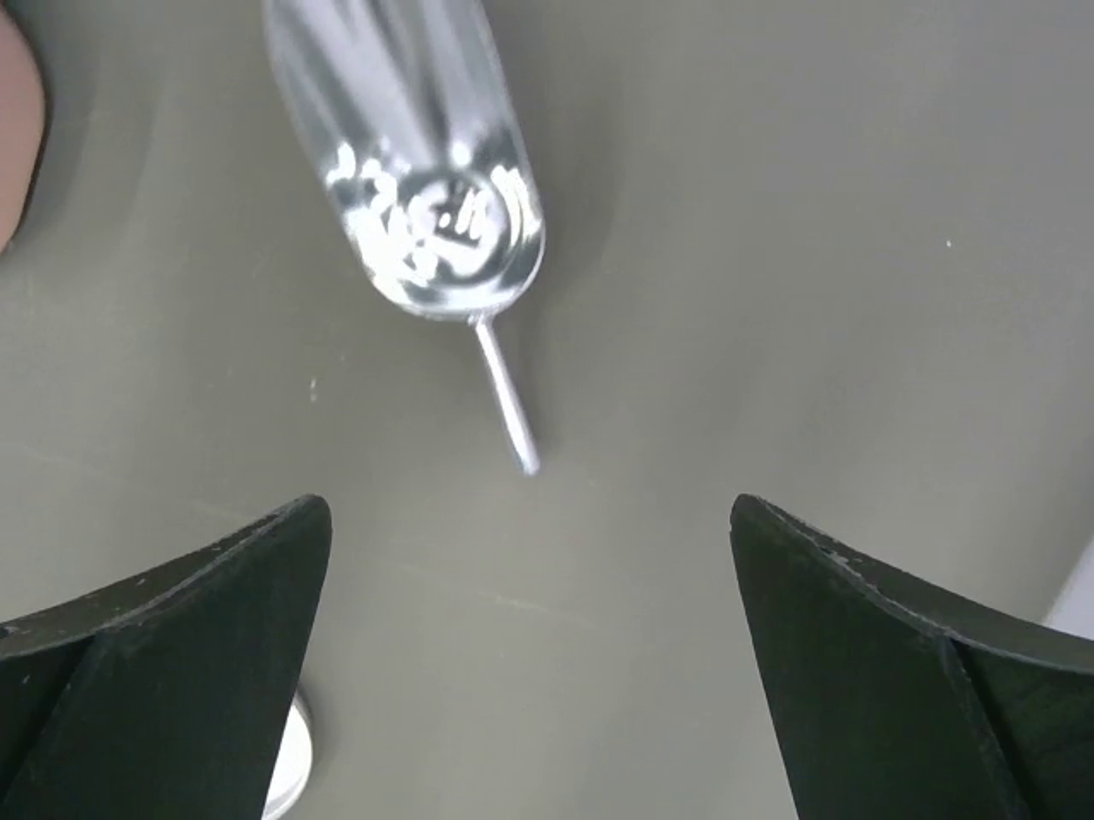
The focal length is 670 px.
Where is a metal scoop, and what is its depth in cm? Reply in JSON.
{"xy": [394, 84], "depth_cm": 21.5}
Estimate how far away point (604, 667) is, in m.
0.291
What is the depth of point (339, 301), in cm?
24.2
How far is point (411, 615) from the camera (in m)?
0.276
